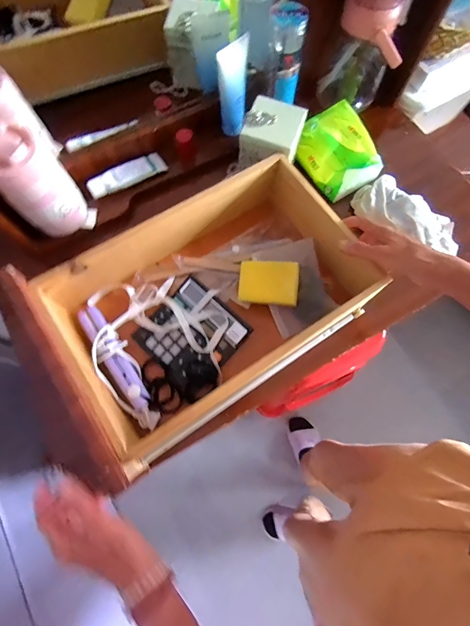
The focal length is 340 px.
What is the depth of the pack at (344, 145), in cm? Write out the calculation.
Edges: (314, 116), (357, 190)
Actual size ≈ 14.8 cm
Apparent size = √((357 − 314)² + (190 − 116)²) = 86 px
Distance = focal length × actual size / apparent size = 340 × 14.8 / 86 = 58.5 cm
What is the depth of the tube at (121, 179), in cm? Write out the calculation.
Edges: (87, 190), (163, 160)
Actual size ≈ 13.9 cm
Apparent size = √((163 − 87)² + (190 − 160)²) = 82 px
Distance = focal length × actual size / apparent size = 340 × 13.9 / 82 = 57.6 cm
